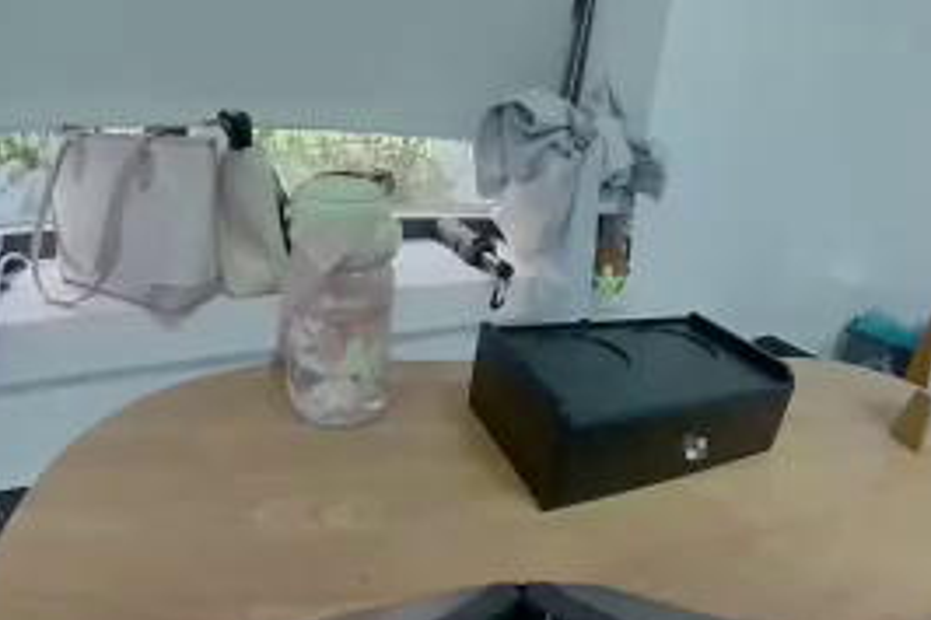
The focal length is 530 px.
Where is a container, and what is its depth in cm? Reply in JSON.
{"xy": [341, 285], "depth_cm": 34.7}
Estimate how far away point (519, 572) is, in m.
0.292
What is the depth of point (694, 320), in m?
0.522
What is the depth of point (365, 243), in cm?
34.6
